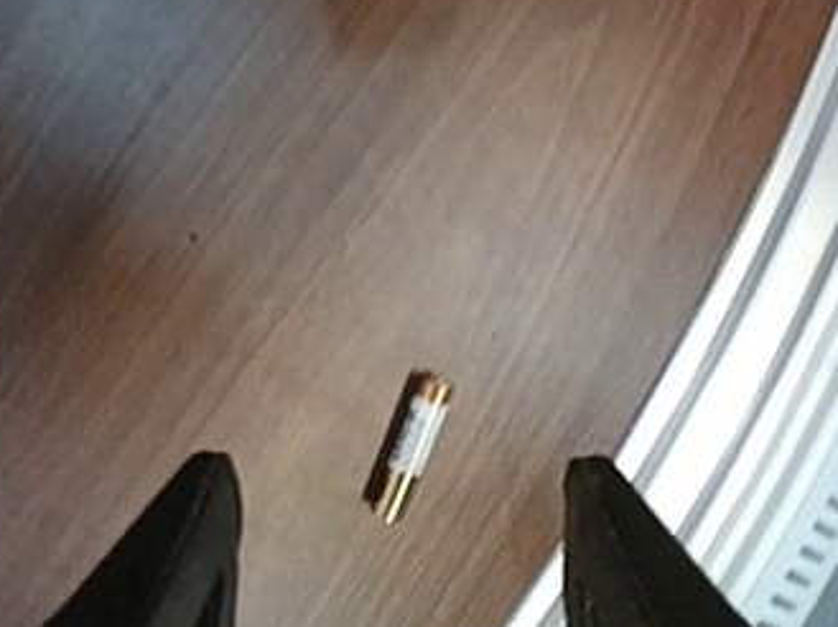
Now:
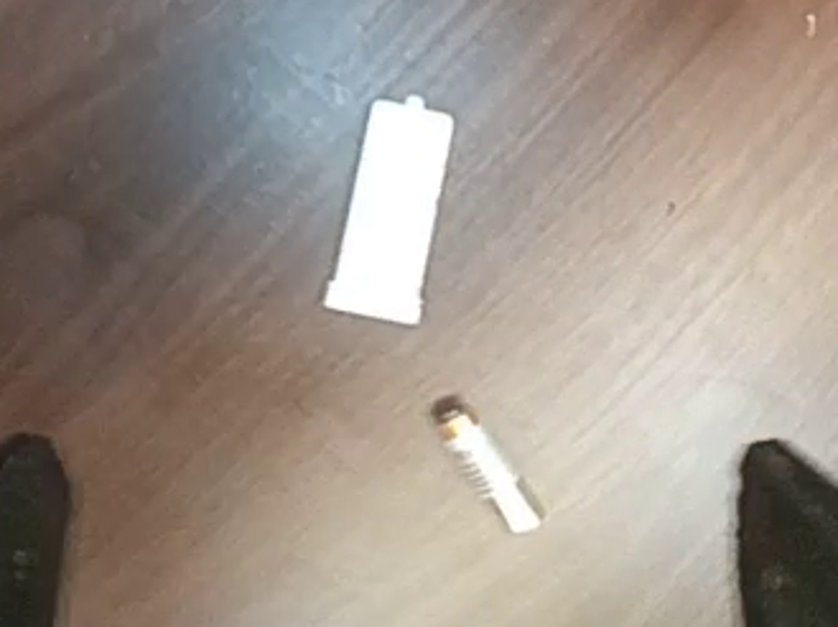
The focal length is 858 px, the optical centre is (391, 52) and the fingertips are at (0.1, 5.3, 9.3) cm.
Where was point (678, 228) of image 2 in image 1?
[207, 258]
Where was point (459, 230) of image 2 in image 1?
out of view
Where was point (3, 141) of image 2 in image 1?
out of view
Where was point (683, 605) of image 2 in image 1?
out of view
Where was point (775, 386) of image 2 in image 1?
[378, 411]
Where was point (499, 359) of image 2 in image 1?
[36, 433]
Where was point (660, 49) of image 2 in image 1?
[153, 52]
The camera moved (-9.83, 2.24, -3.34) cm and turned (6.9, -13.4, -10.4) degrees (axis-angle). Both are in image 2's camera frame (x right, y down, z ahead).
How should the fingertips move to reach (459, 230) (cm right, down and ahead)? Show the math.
Match in image 1: out of view, so can't triangulate
Depth by eye ≈ 24.7 cm
Right of the camera = (x − centre x) × depth / focal length = (459 − 391) × 24.7 / 858 = 2.0 cm
Down from the camera = (y − centre y) × depth / focal length = (230 − 52) × 24.7 / 858 = 5.1 cm
Offset = (right, down, depth) − fingertips = (2.0, 5.1, 24.7) − (0.1, 5.3, 9.3) = (1.9, -0.2, 15.4) cm
If I closed now, would that point be between the fingertips? no
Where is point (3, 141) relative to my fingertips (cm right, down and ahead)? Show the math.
Match in image 1: out of view, so can't triangulate
Depth by eye ≈ 24.1 cm
Right of the camera ≈ -11.7 cm
Down from the camera ≈ 2.7 cm
Offset = (right, down, depth) − fingertips = (-11.7, 2.7, 24.1) − (0.1, 5.3, 9.3) = (-11.8, -2.6, 14.8) cm
If I closed now, would that point be between the fingertips? no
